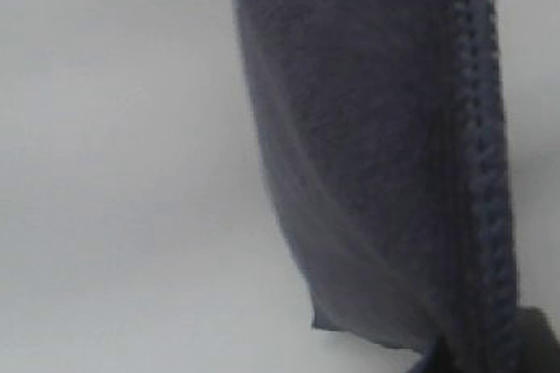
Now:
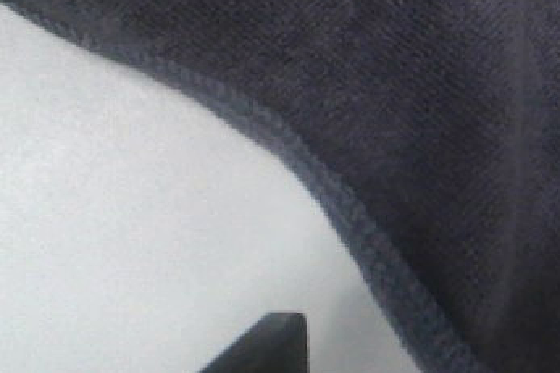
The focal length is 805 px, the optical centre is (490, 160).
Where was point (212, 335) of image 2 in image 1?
out of view
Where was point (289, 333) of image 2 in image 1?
on the gripper
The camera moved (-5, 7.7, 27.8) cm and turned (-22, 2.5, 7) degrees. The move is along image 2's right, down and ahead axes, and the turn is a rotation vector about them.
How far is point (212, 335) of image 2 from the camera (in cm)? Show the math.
In image 1: out of view, so can't triangulate
Depth by eye ≈ 15.2 cm
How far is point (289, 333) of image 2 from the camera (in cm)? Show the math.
In image 1: it moves with the camera, so can't triangulate
Depth by eye ≈ 10.7 cm
